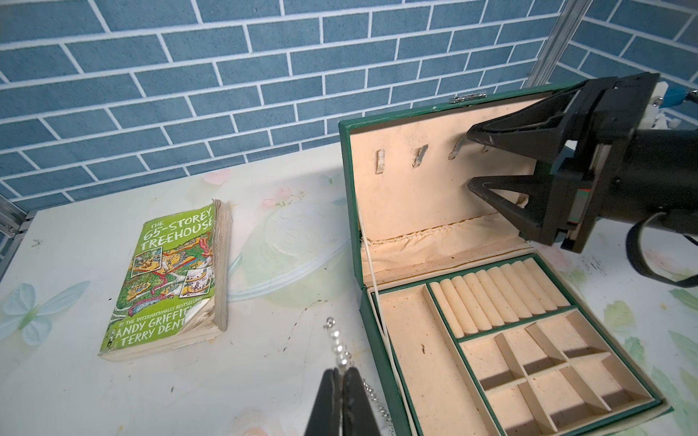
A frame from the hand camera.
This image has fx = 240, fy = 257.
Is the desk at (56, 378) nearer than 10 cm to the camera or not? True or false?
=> False.
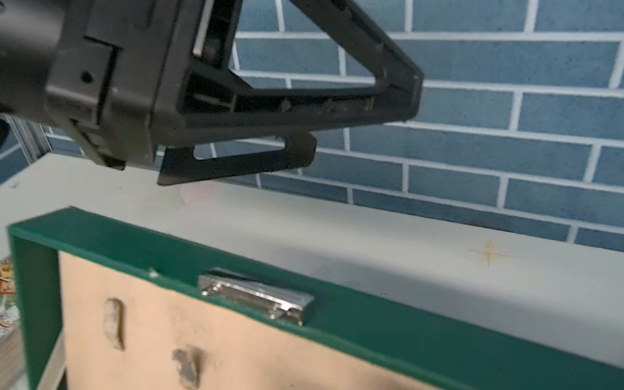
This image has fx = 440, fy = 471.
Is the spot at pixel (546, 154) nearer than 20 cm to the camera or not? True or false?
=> False.
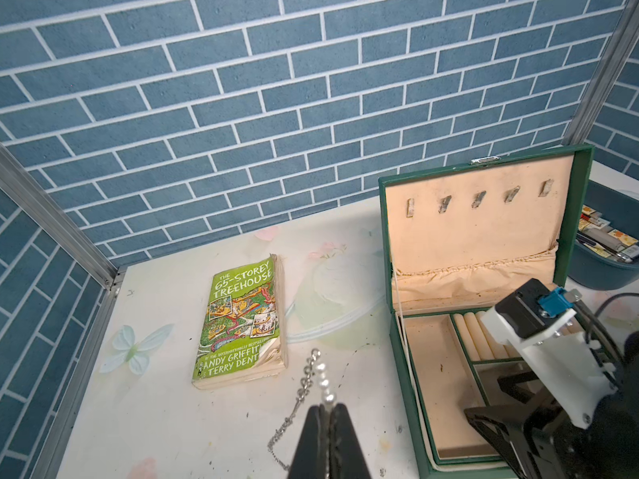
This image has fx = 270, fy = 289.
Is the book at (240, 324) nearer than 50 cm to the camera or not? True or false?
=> True.
